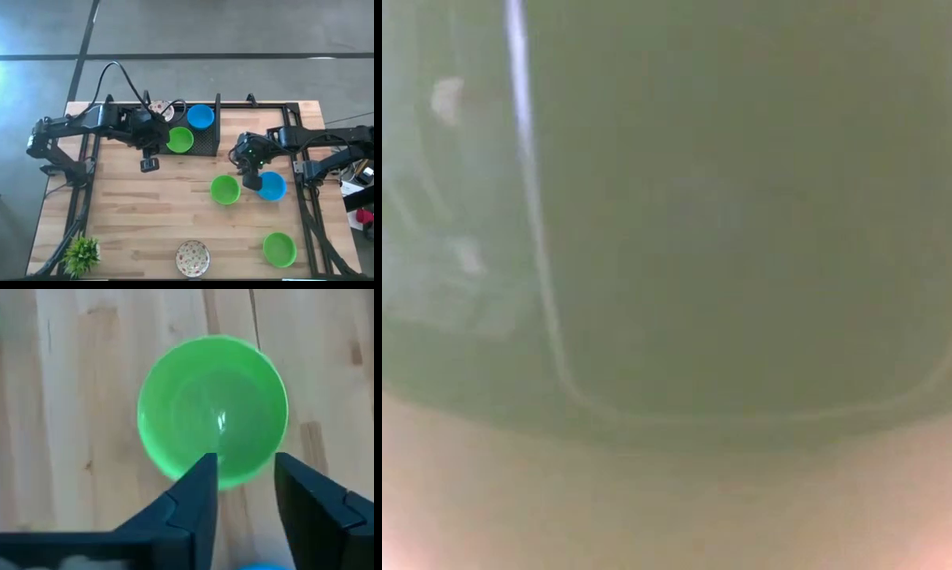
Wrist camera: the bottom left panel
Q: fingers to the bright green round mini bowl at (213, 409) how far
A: It measures 6.9 inches.
